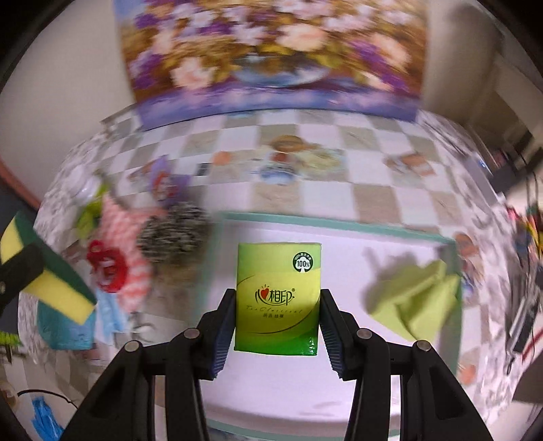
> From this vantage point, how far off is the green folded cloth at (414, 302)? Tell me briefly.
Roughly 17.6 cm from the viewpoint.
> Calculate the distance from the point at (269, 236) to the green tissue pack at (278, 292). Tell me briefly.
About 13.4 cm.
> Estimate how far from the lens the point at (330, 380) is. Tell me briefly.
It's 17.2 cm away.
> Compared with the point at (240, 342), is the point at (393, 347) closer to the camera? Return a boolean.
true
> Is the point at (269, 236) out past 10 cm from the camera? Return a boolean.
true
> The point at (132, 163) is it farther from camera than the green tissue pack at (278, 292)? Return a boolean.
true
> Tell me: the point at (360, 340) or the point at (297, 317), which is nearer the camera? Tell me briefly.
It looks like the point at (360, 340) is nearer.
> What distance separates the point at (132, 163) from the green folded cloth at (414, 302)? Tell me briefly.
They're about 49.4 cm apart.
